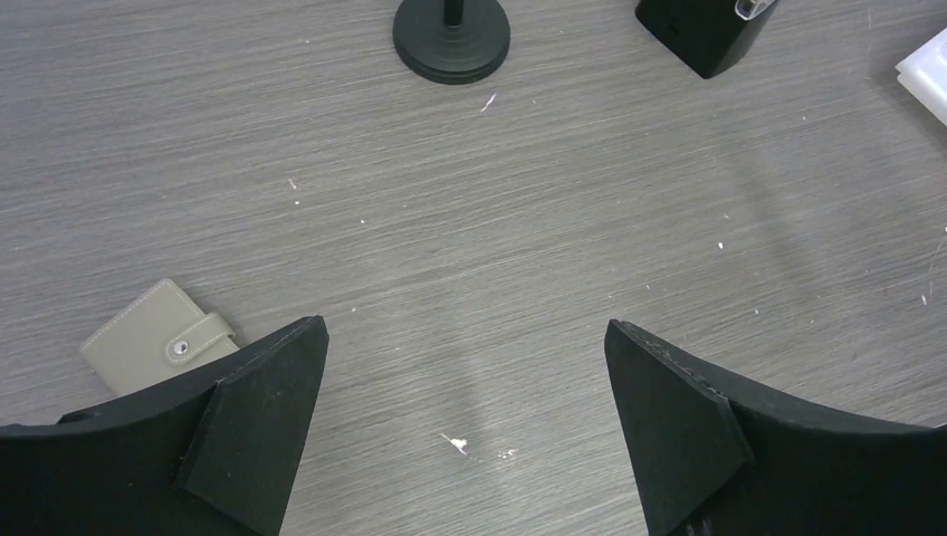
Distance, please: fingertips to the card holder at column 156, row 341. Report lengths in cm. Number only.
28.9
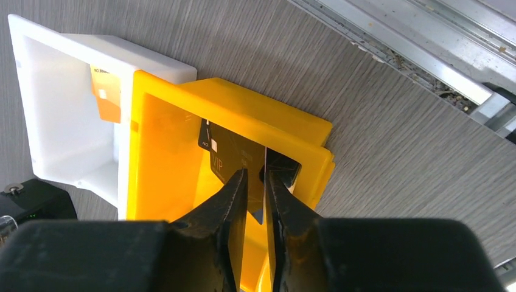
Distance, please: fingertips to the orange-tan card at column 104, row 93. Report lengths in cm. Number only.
17.7
